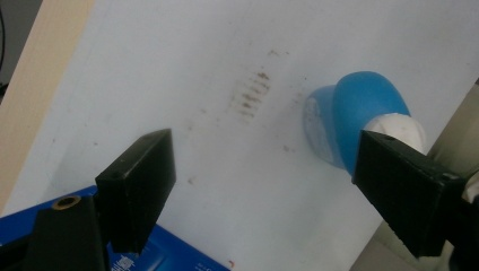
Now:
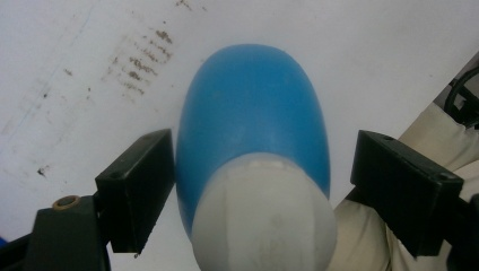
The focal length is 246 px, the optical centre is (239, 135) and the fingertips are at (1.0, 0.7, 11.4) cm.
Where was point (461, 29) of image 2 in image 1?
out of view
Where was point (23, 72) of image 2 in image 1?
[176, 116]
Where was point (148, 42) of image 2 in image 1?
[253, 81]
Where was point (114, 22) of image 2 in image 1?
[230, 73]
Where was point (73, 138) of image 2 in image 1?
[210, 154]
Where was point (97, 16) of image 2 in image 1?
[219, 72]
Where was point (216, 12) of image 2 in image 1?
[296, 54]
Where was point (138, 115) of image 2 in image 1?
[251, 132]
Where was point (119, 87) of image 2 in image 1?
[236, 115]
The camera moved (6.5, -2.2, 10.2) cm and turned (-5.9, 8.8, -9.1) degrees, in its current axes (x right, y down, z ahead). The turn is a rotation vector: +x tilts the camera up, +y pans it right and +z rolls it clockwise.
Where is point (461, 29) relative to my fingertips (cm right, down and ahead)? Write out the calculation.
Match in image 1: out of view, so can't triangulate
Depth by eye: about 23.0 cm
Right of the camera: about 20.9 cm
Down from the camera: about -10.0 cm
Offset = (right, down, depth) - fingertips = (20.9, -10.0, 23.0) - (1.0, 0.7, 11.4) = (19.9, -10.7, 11.6) cm
If I closed now, would that point be between the fingertips? no
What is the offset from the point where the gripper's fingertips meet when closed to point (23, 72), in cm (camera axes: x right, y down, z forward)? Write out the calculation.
Match in image 1: (176, 116)
Lens distortion: small
Without the rotation = (176, 116) rotated by (5.9, -8.8, 9.1) degrees = (139, 75)
Disparity in x = 139 - 23 = 116 px
Pixels from centre = 139 - 239 = -100 px
Depth = (focal length * move right - pixels from centre * move ahead) / disparity = (246 * 6.5 - (-100) * 10.2) / 116 = (1599 - (-1020)) / 116 = 2619 / 116 = 22.6 cm
Right of the camera: about -20.1 cm
Down from the camera: about -5.9 cm
Offset = (right, down, depth) - fingertips = (-20.1, -5.9, 22.6) - (1.0, 0.7, 11.4) = (-21.1, -6.6, 11.2) cm
If I closed now, would that point be between the fingertips? no
